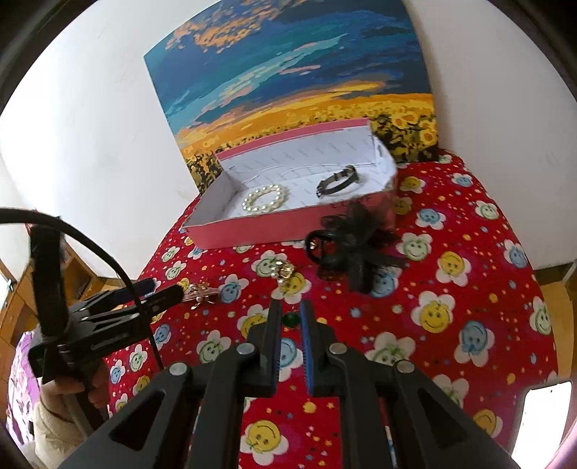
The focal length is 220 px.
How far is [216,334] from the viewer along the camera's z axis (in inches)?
8.20

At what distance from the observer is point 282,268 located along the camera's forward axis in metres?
0.242

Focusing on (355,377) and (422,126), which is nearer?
(355,377)

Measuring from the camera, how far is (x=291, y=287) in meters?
0.222

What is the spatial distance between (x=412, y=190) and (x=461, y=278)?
15.0 centimetres

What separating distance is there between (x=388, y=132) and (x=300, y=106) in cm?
15.0

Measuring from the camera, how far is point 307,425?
0.122m

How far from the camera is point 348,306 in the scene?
7.33 inches

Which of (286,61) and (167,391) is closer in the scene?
(167,391)

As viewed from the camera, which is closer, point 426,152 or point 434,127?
point 434,127

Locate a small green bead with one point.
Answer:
[291, 319]

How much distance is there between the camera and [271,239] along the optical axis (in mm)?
274

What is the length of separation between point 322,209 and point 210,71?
0.340 metres

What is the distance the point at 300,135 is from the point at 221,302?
274 millimetres

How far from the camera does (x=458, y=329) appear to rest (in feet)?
0.429

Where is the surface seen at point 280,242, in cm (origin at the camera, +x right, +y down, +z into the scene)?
(-1.1, -0.9, 27.5)

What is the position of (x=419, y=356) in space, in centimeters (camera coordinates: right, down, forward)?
(9.8, 8.1, 13.2)

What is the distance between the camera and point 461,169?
0.850 ft
